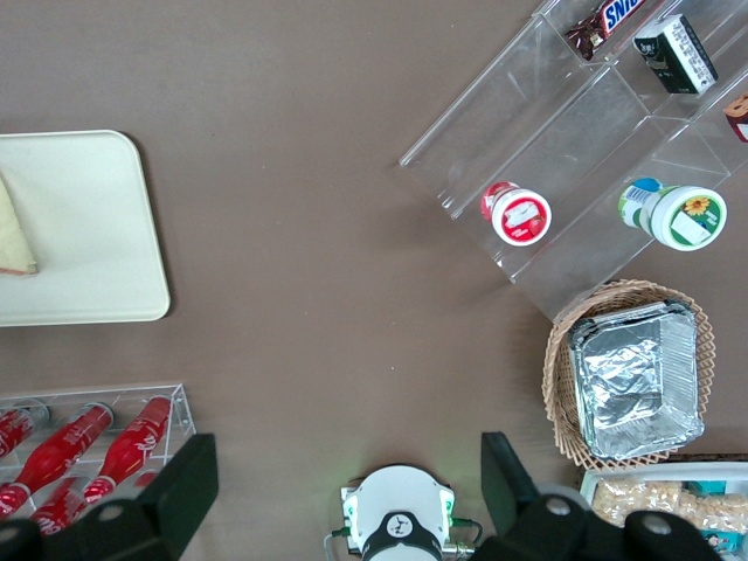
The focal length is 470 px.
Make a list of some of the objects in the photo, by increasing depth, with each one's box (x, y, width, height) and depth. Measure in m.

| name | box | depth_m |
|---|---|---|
| clear plastic divided tray | [400, 0, 348, 320] | 0.573 |
| foil-wrapped tray | [569, 299, 135, 161] | 0.607 |
| wicker basket | [542, 280, 173, 190] | 0.659 |

